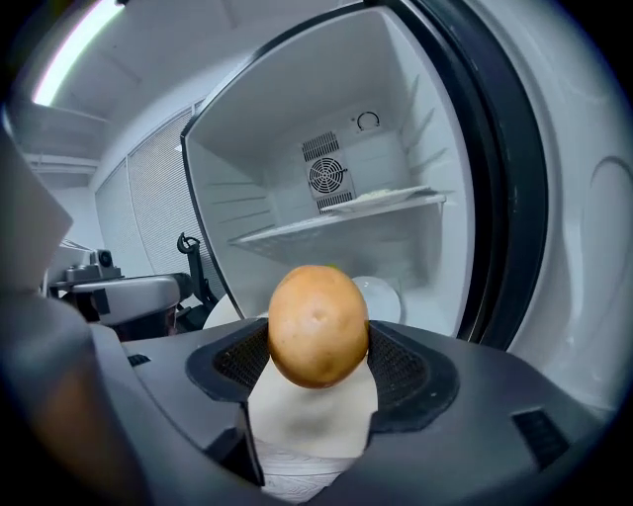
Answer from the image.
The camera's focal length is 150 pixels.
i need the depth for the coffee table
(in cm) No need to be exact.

not in frame

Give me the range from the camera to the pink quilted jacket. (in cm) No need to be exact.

no pink quilted jacket visible

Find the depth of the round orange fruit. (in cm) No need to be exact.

7

